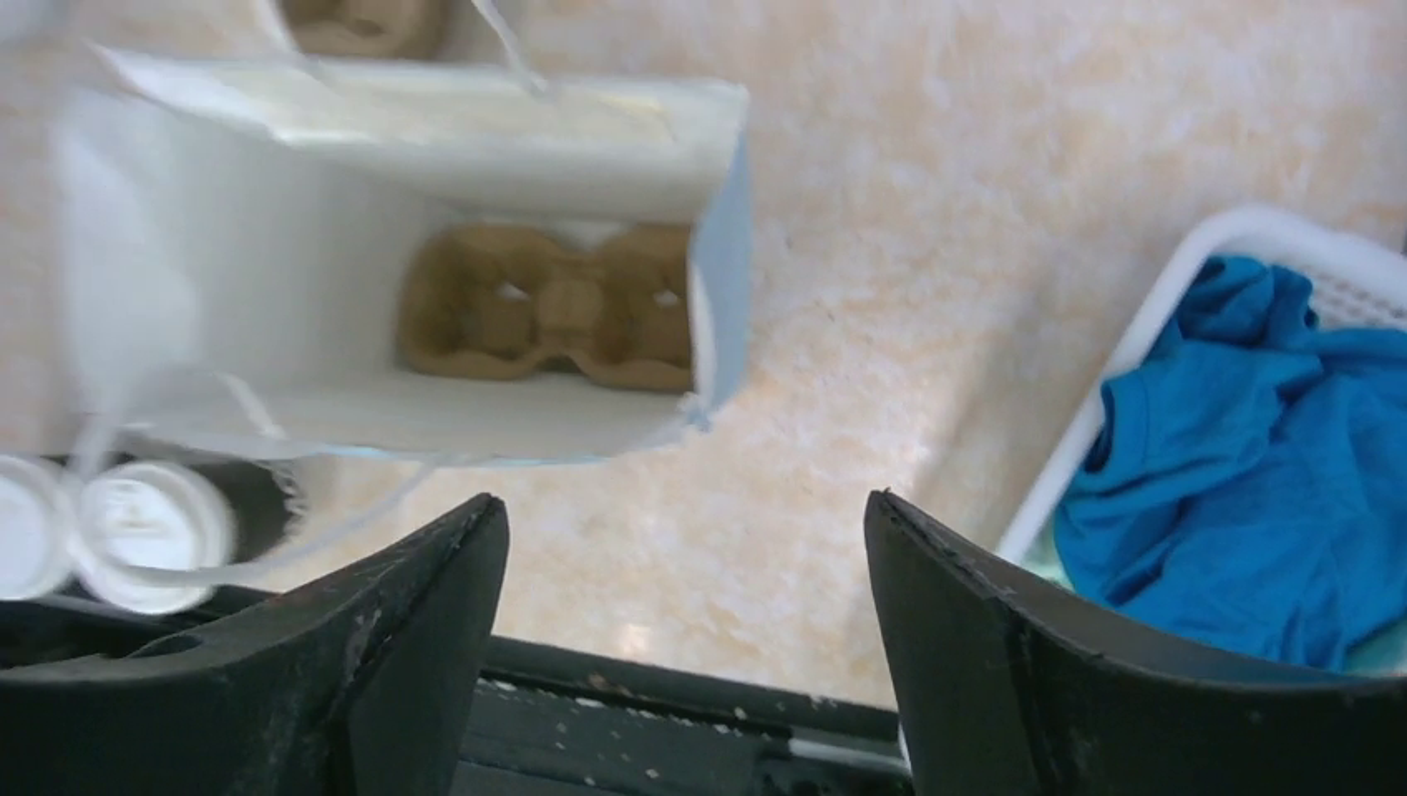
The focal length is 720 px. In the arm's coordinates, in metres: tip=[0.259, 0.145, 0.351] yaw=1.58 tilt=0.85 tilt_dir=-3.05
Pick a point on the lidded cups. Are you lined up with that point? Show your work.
Lidded cups: pixel (146, 521)
Spot straight below the gripper: (743, 424)
Gap right in the picture: about -0.338 m
Gap up in the picture: about -0.054 m
Picture right, in the arm's axes = (cos(yaw), sin(yaw)) = (cos(1.58), sin(1.58)) = (-0.009, 1.000)
Picture up, in the arm's axes = (-sin(yaw), cos(yaw)) = (-1.000, -0.009)
Move = gap right * picture right + gap up * picture up = -0.338 * (-0.009, 1.000) + (-0.054) * (-1.000, -0.009) = (0.057, -0.338) m
Goal = tip + move = (0.259, 0.145) + (0.057, -0.338) = (0.316, -0.193) m
Distance to move = sqrt(0.057^2 + (-0.338)^2) = 0.343 m
Lined up (within 0.02 m)? 0.343 >= 0.02, so no
